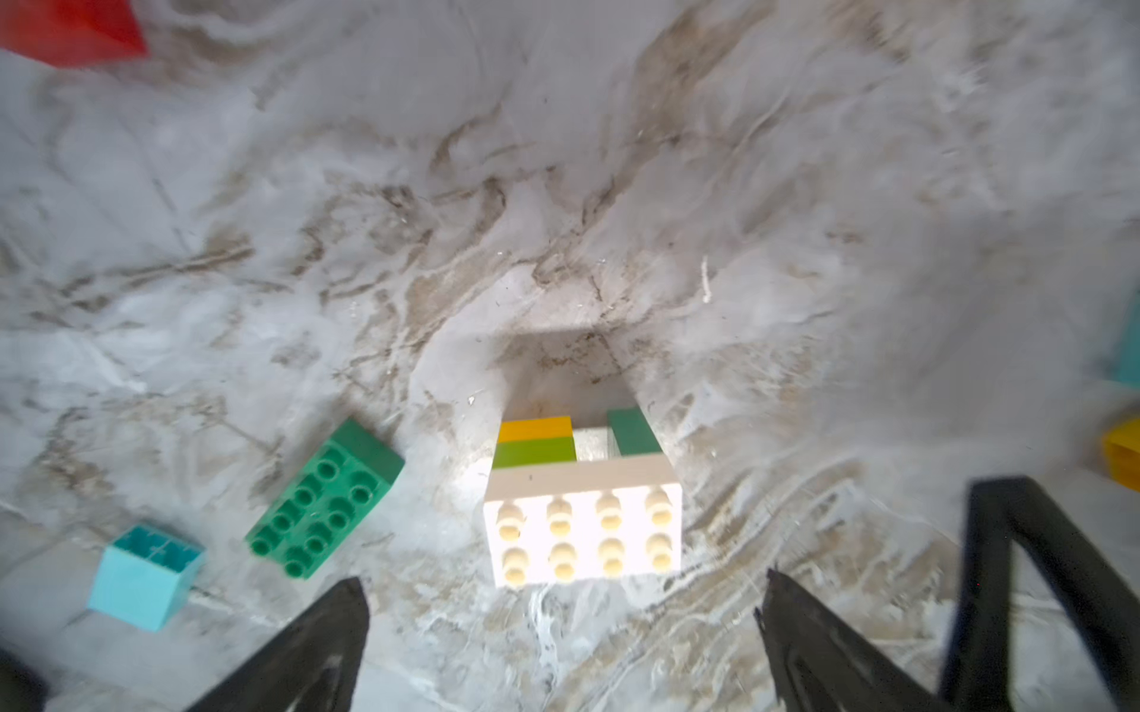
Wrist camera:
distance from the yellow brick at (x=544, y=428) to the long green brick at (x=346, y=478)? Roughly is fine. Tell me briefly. approx 3 inches
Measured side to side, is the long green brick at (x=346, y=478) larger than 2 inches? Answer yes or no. No
